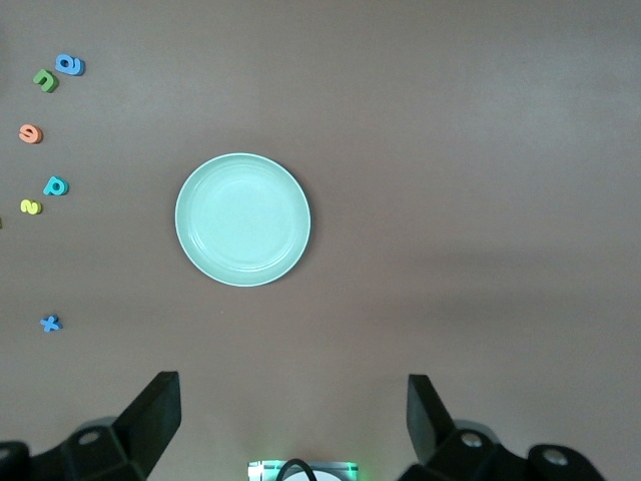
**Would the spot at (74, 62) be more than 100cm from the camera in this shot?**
No

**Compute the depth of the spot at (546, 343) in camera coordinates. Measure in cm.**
The spot at (546, 343) sits about 64.7cm away.

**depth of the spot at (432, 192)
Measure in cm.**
59.0cm, roughly.

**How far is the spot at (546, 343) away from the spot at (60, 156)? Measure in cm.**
Estimated: 82.6cm.

